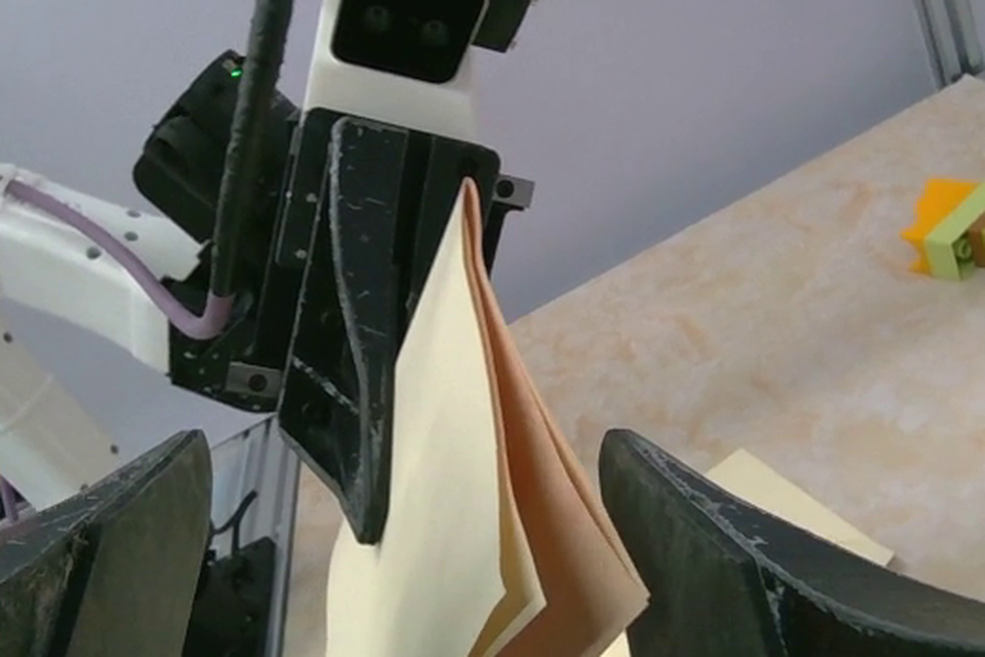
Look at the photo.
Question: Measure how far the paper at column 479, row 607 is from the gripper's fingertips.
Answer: Right now, the paper at column 479, row 607 is 1.5 inches from the gripper tips.

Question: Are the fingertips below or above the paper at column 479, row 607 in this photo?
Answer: The fingertips appear above the paper at column 479, row 607 in the photo.

